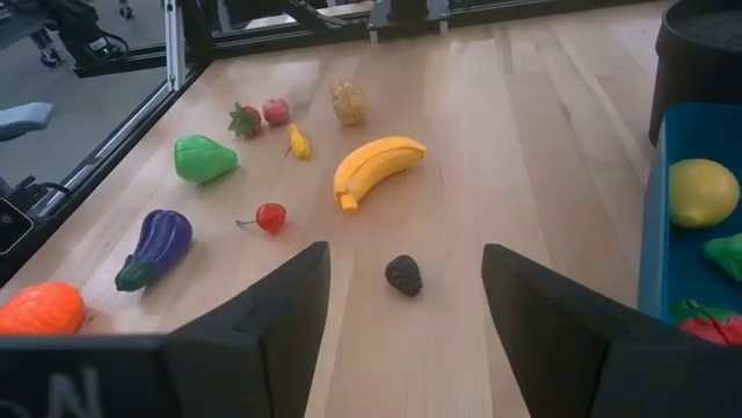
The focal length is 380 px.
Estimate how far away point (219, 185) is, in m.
0.395
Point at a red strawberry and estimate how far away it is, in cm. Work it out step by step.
Location: (246, 115)
Edges: (243, 135), (247, 106)
Size in the image = sqrt((247 - 243)^2 + (135 - 106)^2) = 29 px
True size ≈ 3.4 cm
Depth = focal length * true size / size in the image = 380 * 3.4 / 29 = 44.6 cm
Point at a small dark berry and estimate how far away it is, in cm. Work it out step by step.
Location: (402, 271)
Edges: (391, 261), (420, 290)
Size in the image = sqrt((420 - 391)^2 + (290 - 261)^2) = 41 px
True size ≈ 2.7 cm
Depth = focal length * true size / size in the image = 380 * 2.7 / 41 = 25.0 cm
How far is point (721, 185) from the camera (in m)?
0.230
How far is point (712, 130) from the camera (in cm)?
24.8
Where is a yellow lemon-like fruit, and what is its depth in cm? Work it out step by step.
Location: (704, 186)
Edges: (704, 159), (704, 226)
Size in the image = 226 - 159 = 67 px
True size ≈ 4.4 cm
Depth = focal length * true size / size in the image = 380 * 4.4 / 67 = 25.0 cm
